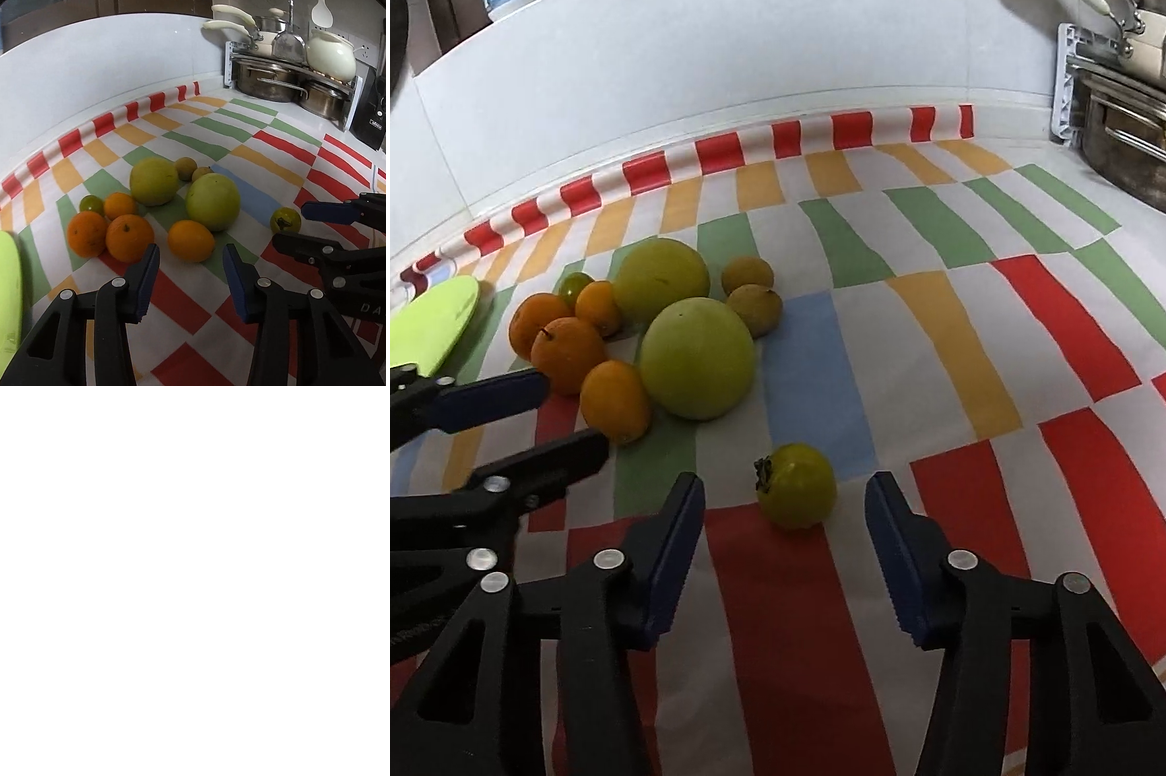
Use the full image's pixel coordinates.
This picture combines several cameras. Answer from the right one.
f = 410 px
A grasp on the yellow-green persimmon @ (797,484) requires a jaw opening of about 0.025 metres.
From where the picture was taken, the checkered cloth @ (1076,380) is about 0.155 metres away.
